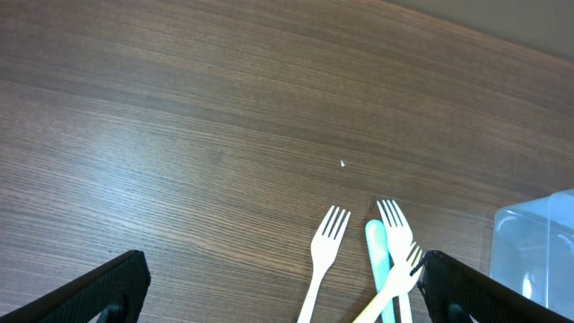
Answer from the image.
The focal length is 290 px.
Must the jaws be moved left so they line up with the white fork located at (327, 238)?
Nope.
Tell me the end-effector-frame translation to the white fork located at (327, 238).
4.1 cm to the right, 12.3 cm down, 15.6 cm forward.
